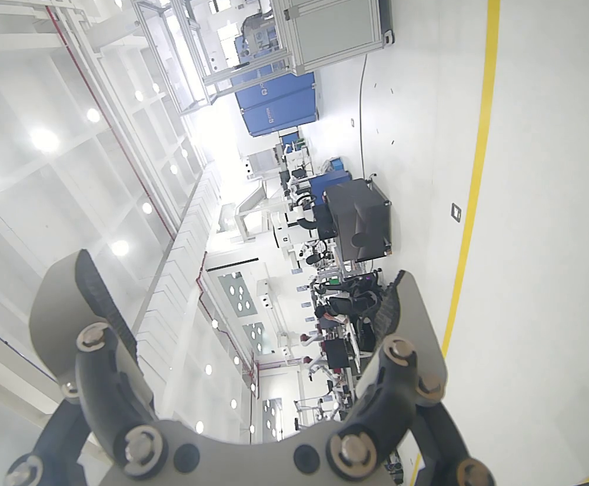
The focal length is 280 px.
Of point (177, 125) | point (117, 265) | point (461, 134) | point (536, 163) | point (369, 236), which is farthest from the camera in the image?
point (177, 125)

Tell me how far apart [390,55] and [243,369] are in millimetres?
7462

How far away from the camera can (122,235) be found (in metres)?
4.895

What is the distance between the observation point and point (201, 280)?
20.945 feet

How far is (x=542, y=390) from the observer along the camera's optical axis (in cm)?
138.3

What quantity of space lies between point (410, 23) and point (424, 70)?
0.301 meters

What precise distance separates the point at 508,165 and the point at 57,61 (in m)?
6.309

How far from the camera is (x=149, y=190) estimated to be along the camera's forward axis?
18.407 ft

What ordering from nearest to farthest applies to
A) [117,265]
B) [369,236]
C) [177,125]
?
[369,236]
[117,265]
[177,125]

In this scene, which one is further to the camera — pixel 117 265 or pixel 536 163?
pixel 117 265

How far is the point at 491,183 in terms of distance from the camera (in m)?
1.516

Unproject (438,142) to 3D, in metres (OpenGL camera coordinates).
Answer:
(0.909, 0.638, -1.931)

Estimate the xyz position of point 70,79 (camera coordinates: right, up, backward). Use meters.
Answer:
(-3.834, 2.857, -4.320)

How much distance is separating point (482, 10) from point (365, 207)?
202.2 centimetres

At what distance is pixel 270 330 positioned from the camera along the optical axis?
7.542 meters

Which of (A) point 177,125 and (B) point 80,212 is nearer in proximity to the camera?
(B) point 80,212

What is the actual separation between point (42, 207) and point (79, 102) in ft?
7.438

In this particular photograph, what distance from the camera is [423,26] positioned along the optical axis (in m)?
1.723

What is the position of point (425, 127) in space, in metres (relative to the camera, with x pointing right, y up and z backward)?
(0.883, 0.780, -2.064)

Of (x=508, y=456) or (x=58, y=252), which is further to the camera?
(x=58, y=252)

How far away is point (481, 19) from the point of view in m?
1.292

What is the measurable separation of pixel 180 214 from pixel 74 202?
262.7 centimetres

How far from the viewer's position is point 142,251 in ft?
17.794
